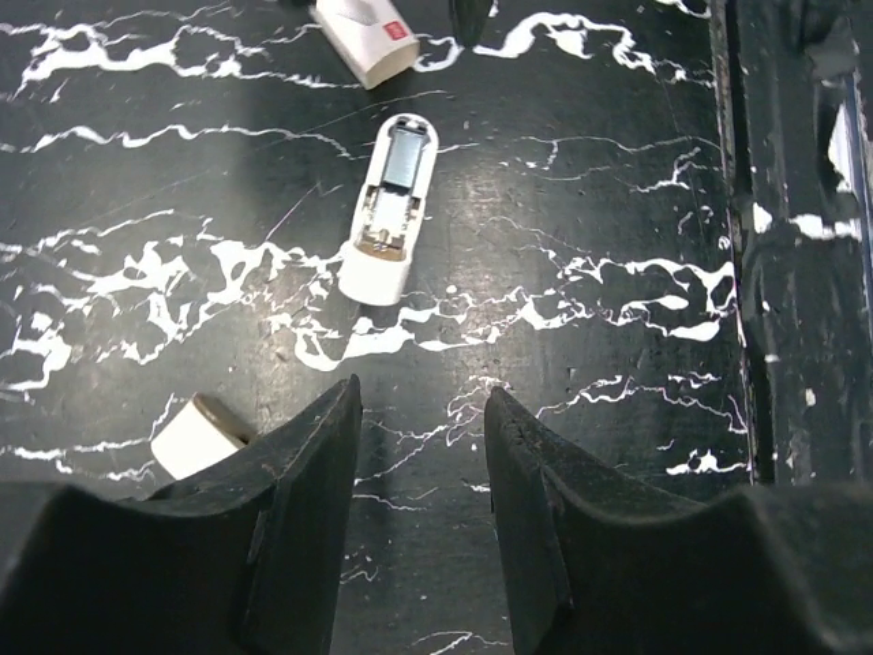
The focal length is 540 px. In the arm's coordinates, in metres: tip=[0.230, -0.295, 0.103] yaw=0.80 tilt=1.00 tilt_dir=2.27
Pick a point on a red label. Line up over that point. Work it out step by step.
Red label: pixel (396, 30)
Where the gripper would land: (392, 397)
Gap right in the picture ≈ -0.002 m
Gap up in the picture ≈ 0.160 m
Picture right, in the arm's axes = (cos(yaw), sin(yaw)) = (cos(0.80), sin(0.80)) = (0.697, 0.717)
Picture up, in the arm's axes = (-sin(yaw), cos(yaw)) = (-0.717, 0.697)
Move = gap right × picture right + gap up × picture up = -0.002 × (0.697, 0.717) + 0.160 × (-0.717, 0.697) = (-0.116, 0.110) m
Target = tip + move = (0.230, -0.295) + (-0.116, 0.110) = (0.114, -0.185) m
Distance to move = √((-0.116)² + 0.110²) = 0.160 m
Lined up before moving (within 0.02 m)? 0.160 ≥ 0.02, so no
